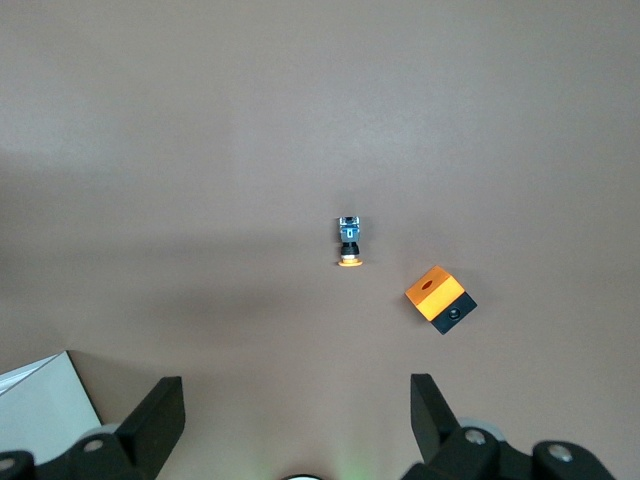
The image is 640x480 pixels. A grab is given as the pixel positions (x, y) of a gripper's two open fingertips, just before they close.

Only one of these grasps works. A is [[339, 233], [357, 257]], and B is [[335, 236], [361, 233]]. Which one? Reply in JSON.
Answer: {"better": "B", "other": "too_narrow"}

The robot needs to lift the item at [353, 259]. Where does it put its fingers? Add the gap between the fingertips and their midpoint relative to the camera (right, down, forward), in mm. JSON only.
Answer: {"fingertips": [[334, 240], [362, 238]], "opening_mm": 46, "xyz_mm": [42, -3, 628]}

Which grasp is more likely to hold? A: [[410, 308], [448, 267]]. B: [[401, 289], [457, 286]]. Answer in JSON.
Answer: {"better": "A", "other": "finger_hits_object"}

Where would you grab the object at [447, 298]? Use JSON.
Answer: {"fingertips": [[419, 318], [462, 280]]}

